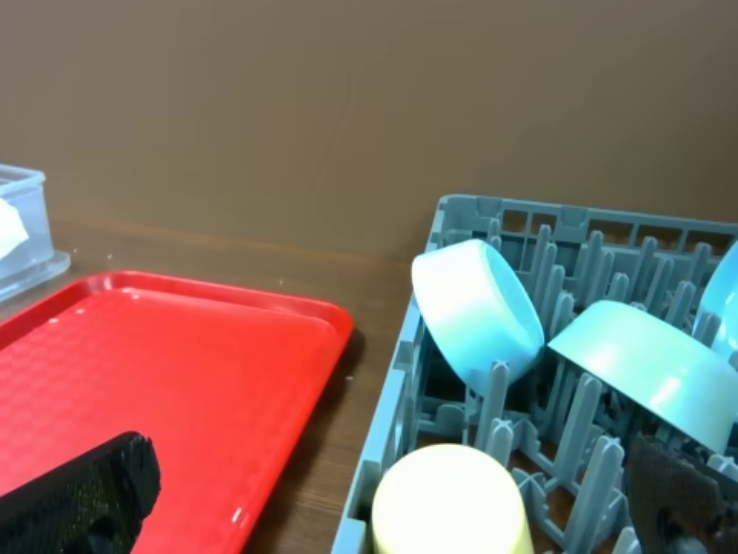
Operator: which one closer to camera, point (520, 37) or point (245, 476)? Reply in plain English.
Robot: The closer one is point (245, 476).
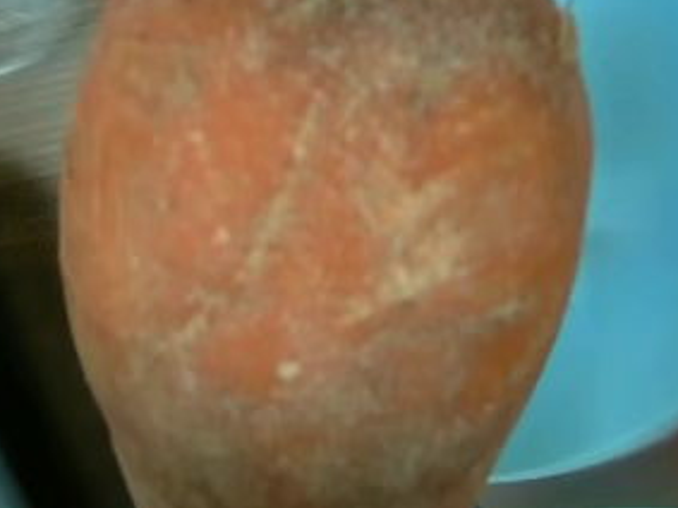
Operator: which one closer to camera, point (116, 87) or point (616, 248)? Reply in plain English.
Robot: The closer one is point (116, 87).
